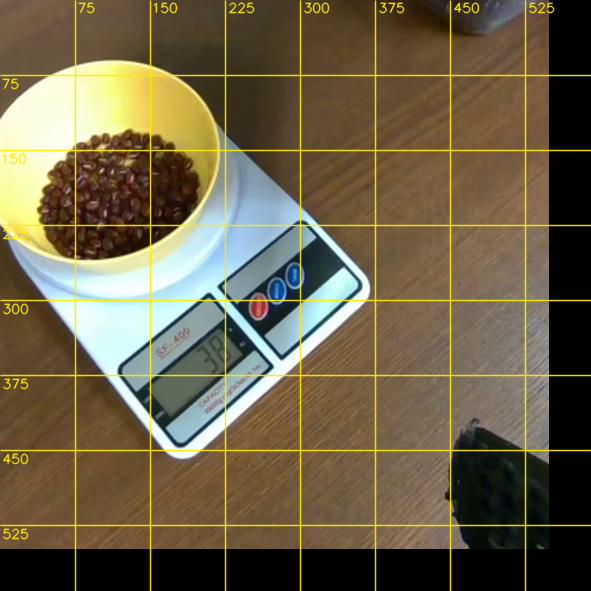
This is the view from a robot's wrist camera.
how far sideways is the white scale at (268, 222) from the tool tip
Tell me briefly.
Looks like 24 mm right.
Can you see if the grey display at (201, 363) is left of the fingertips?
Yes.
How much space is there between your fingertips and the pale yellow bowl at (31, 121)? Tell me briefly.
Something like 239 mm.
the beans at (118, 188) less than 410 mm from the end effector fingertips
Yes.
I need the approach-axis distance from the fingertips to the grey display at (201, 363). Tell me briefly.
Looks like 156 mm.
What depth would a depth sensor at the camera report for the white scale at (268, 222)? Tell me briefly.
304 mm.
